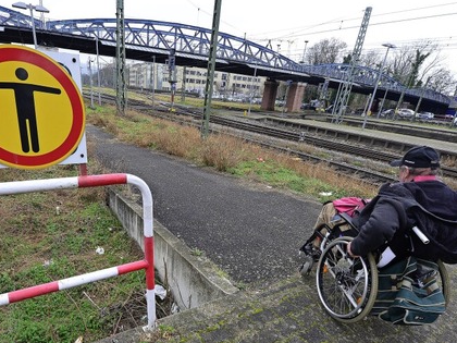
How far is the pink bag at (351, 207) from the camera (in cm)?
263.5
